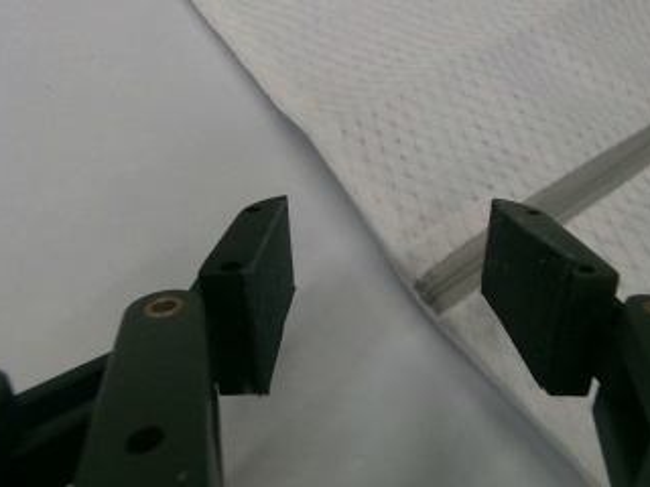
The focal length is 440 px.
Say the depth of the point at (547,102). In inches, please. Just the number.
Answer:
6.5
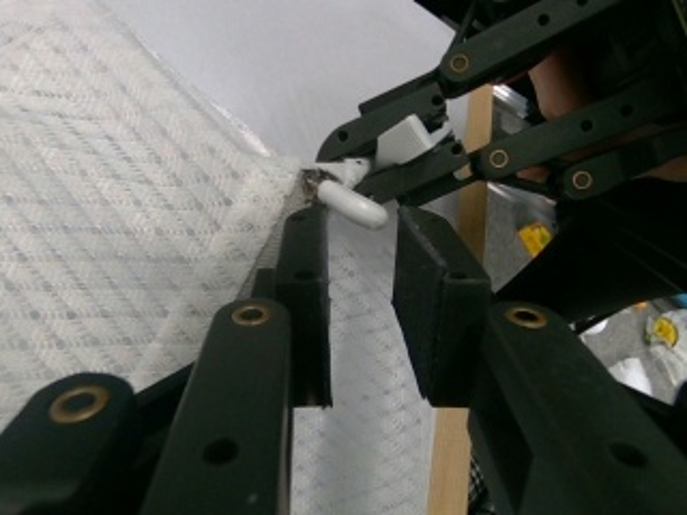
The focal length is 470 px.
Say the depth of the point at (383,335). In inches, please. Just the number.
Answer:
6.6
